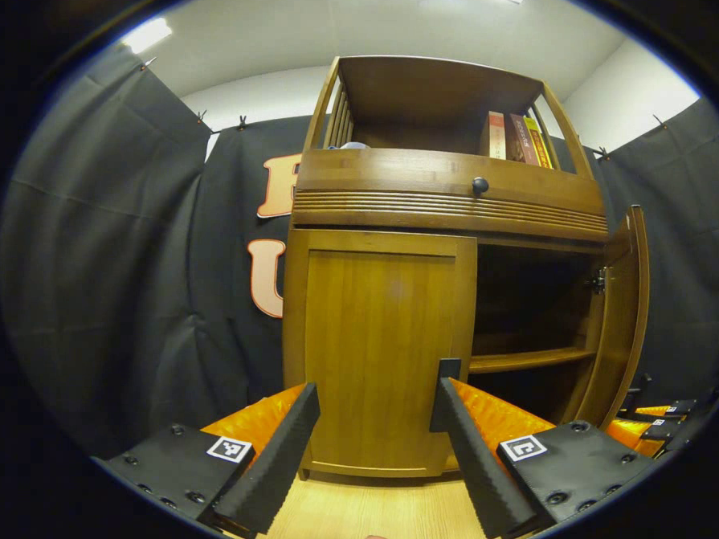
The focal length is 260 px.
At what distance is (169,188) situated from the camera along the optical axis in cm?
71.7

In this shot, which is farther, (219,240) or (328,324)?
(219,240)

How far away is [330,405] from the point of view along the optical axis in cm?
34.5

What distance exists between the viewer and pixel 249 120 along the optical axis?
0.998 meters

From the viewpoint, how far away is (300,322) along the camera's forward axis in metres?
0.355

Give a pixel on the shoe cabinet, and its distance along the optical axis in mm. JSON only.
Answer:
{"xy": [451, 208], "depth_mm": 353}

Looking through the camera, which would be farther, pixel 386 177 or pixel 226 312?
pixel 226 312

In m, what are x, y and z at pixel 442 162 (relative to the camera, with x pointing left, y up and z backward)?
(-0.130, 0.195, -0.364)

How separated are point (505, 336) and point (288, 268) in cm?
63.0

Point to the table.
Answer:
(377, 513)

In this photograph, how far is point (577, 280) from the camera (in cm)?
38.8

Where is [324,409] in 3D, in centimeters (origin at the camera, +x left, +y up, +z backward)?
(5.9, -24.7, -34.5)

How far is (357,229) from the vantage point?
0.365 metres

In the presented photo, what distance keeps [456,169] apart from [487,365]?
0.360m

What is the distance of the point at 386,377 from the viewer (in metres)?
0.341

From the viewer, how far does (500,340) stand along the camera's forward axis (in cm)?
62.6

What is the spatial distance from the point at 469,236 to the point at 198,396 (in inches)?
41.24

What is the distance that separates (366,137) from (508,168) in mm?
553

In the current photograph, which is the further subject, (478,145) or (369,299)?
(478,145)
